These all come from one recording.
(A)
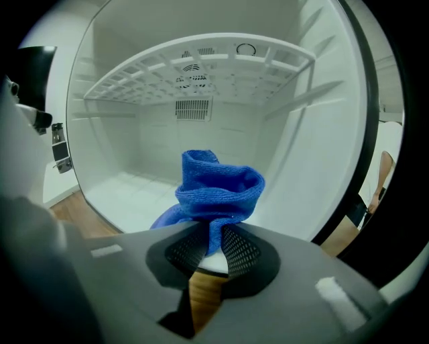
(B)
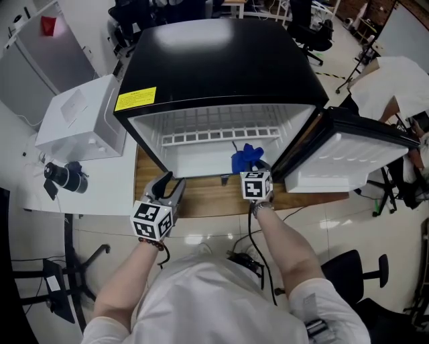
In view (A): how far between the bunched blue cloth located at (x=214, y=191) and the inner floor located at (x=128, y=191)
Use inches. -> 8.5
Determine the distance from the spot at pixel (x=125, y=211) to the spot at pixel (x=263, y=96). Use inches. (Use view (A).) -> 12.8
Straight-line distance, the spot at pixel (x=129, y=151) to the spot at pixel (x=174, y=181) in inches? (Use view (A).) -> 6.9
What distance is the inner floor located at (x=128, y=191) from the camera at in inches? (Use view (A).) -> 7.1
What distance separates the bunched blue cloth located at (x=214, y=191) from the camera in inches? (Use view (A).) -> 3.5
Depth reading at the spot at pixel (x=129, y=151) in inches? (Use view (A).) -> 9.7
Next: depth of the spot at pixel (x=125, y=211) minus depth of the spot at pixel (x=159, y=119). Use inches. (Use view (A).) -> -4.6
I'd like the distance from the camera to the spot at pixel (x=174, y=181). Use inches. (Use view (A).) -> 9.9
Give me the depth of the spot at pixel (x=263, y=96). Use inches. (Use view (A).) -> 6.0
